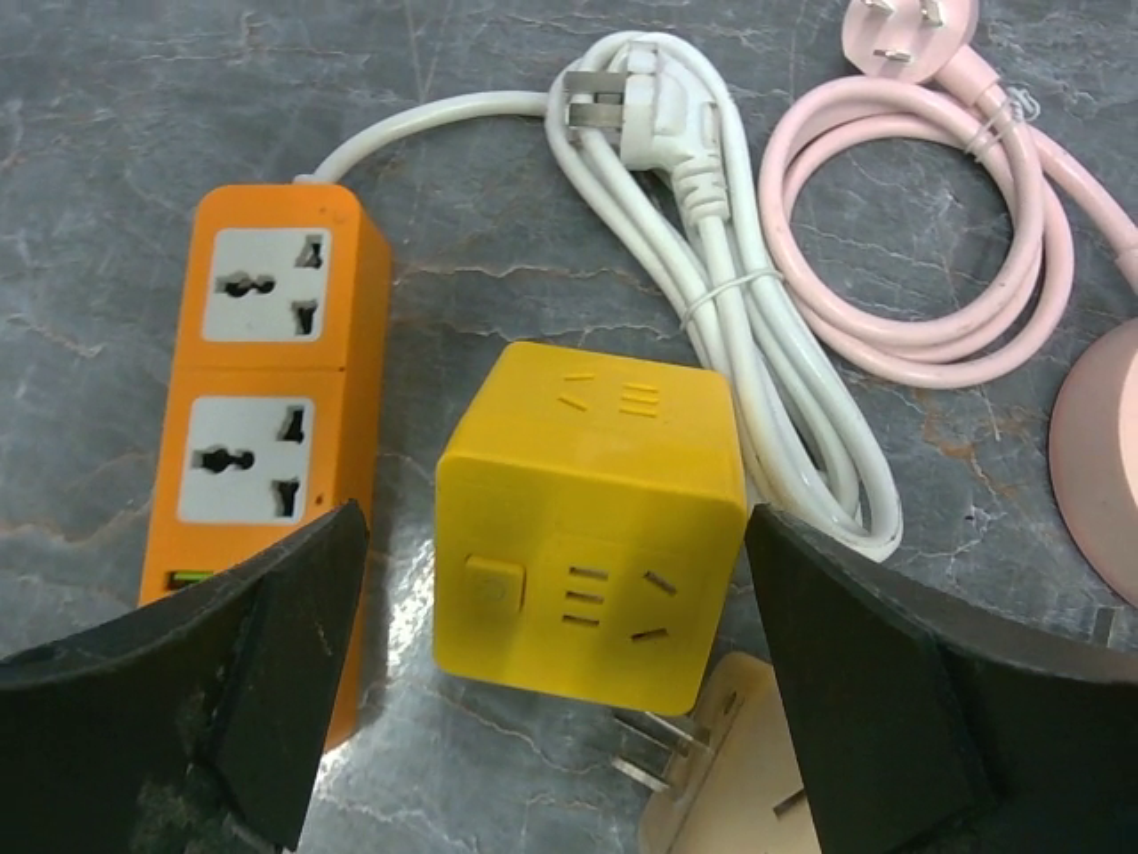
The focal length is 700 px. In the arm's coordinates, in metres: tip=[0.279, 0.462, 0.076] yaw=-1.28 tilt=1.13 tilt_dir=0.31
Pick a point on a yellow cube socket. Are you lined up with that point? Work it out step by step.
Yellow cube socket: pixel (591, 502)
Where the gripper would land if lowered vertically: (556, 526)
Gap right in the image ~ 0.008 m
Gap up in the image ~ 0.002 m
Image right, in the arm's axes = (cos(yaw), sin(yaw)) = (cos(-1.28), sin(-1.28)) = (0.287, -0.958)
Image up, in the arm's axes = (-sin(yaw), cos(yaw)) = (0.958, 0.287)
Move = gap right * image right + gap up * image up = 0.008 * (0.287, -0.958) + 0.002 * (0.958, 0.287) = (0.004, -0.007) m
New position = tip + move = (0.279, 0.462) + (0.004, -0.007) = (0.283, 0.455) m
Distance to move = sqrt(0.004**2 + (-0.007)**2) = 0.008 m
Lined up (within 0.02 m)? 0.008 < 0.02, so yes
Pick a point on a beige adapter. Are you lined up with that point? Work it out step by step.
Beige adapter: pixel (729, 796)
Where the gripper would land if lowered vertically: (556, 526)
Gap right in the image ~ 0.034 m
Gap up in the image ~ -0.054 m
Image right, in the arm's axes = (cos(yaw), sin(yaw)) = (cos(-1.28), sin(-1.28)) = (0.287, -0.958)
Image up, in the arm's axes = (-sin(yaw), cos(yaw)) = (0.958, 0.287)
Move = gap right * image right + gap up * image up = 0.034 * (0.287, -0.958) + (-0.054) * (0.958, 0.287) = (-0.042, -0.048) m
New position = tip + move = (0.279, 0.462) + (-0.042, -0.048) = (0.237, 0.414) m
Distance to move = sqrt((-0.042)**2 + (-0.048)**2) = 0.064 m
Lined up (within 0.02 m)? 0.064 >= 0.02, so no
